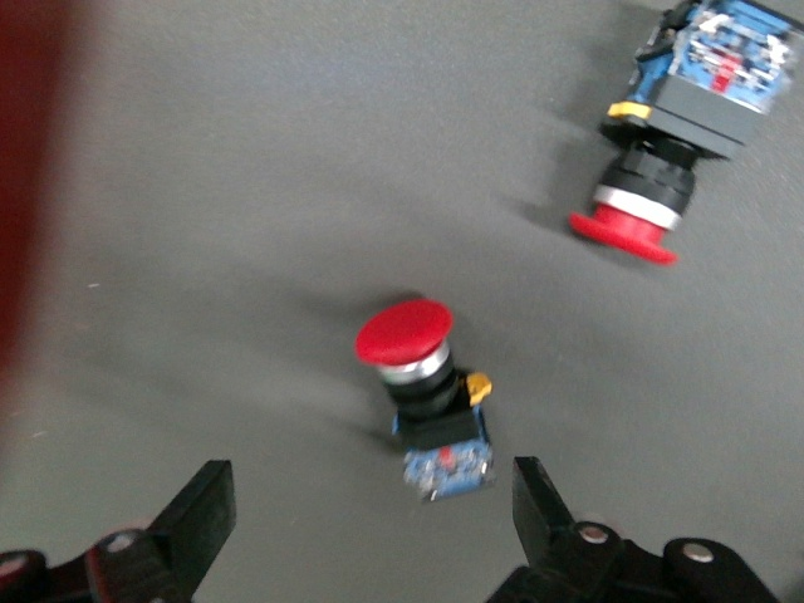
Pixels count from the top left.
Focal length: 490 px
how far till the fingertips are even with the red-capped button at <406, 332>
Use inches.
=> 0.8
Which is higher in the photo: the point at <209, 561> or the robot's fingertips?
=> the robot's fingertips
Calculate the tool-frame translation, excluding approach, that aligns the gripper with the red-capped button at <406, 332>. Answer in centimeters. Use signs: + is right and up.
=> +1.0, +5.1
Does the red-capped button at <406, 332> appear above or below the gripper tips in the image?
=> above
